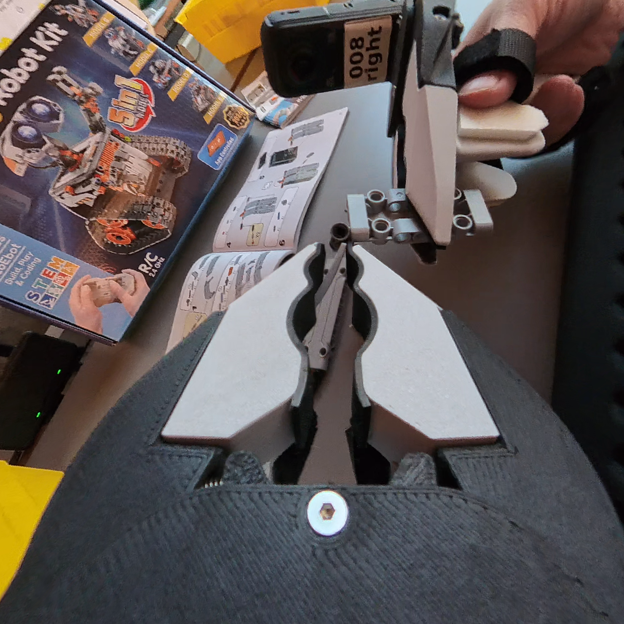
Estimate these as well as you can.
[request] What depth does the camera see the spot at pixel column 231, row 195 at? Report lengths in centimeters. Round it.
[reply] Somewhere near 42 cm.
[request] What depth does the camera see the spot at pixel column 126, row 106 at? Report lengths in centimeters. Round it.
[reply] Somewhere near 36 cm.
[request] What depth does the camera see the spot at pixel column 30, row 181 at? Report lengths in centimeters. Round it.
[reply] Somewhere near 34 cm.
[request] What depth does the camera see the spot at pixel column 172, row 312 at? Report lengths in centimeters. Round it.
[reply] Somewhere near 39 cm.
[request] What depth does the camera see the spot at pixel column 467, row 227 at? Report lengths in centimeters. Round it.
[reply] Somewhere near 13 cm.
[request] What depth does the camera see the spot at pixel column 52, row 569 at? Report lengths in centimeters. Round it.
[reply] Somewhere near 6 cm.
